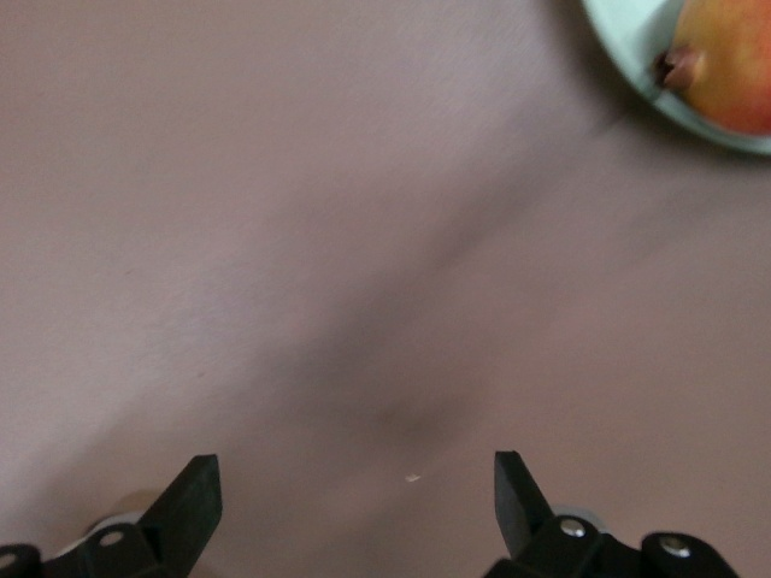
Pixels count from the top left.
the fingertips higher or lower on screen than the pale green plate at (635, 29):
lower
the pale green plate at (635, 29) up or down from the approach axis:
up
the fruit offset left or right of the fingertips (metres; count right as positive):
+0.137
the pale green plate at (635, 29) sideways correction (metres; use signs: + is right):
+0.119
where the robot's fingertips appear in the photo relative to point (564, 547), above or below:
above
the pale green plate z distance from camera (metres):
0.202
